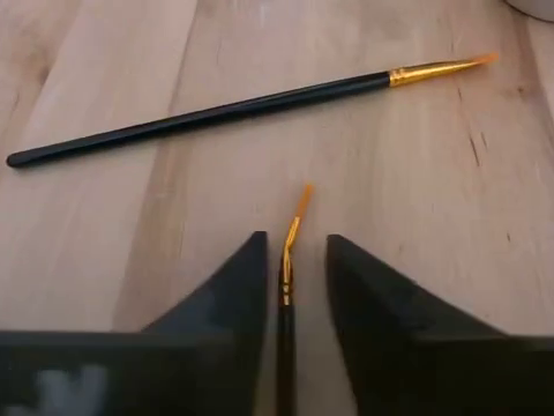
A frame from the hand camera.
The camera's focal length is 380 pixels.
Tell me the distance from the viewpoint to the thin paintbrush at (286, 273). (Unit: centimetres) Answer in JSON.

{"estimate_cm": 9.7}

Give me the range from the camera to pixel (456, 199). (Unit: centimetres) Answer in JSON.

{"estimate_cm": 11.2}

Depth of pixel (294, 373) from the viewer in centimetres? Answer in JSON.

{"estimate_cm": 8.9}

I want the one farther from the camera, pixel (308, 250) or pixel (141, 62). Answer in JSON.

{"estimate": "pixel (141, 62)"}

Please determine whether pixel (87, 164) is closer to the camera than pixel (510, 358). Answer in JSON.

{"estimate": false}

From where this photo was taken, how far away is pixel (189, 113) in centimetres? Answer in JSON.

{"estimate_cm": 11.2}

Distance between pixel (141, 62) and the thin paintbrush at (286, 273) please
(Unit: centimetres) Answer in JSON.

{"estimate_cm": 8.3}

